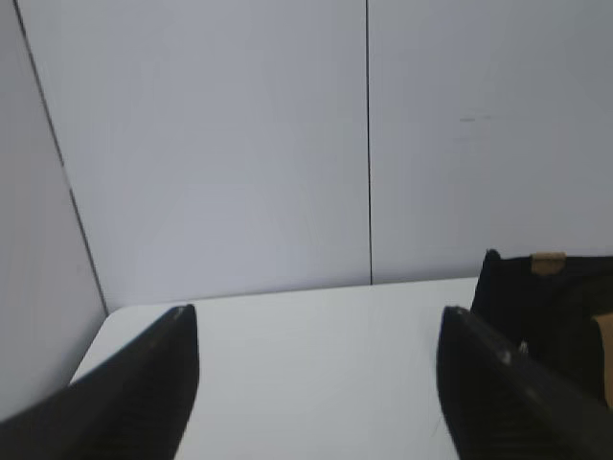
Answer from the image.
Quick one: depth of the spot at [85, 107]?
In camera coordinates, the spot at [85, 107] has a depth of 57.4 cm.
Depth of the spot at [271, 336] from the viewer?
From the viewpoint of this photo, the spot at [271, 336] is 60.9 cm away.
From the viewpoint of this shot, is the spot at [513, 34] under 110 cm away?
yes
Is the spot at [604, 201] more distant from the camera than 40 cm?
yes
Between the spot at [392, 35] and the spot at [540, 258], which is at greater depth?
Depth comparison of the spot at [392, 35] and the spot at [540, 258]: the farther is the spot at [392, 35].
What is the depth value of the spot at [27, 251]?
The picture puts the spot at [27, 251] at a depth of 52.4 cm.
